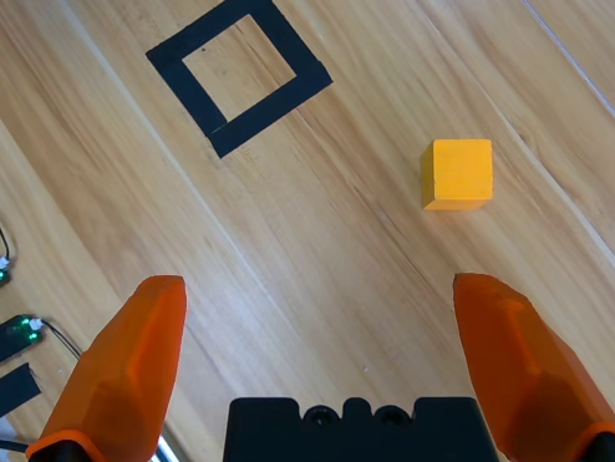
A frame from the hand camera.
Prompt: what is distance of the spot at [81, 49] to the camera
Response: Its depth is about 0.379 meters.

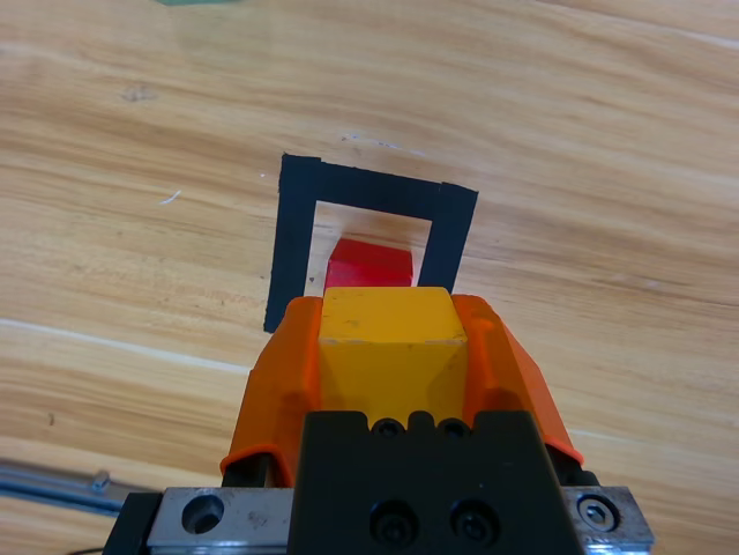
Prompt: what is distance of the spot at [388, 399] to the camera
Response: Its depth is about 0.123 meters.

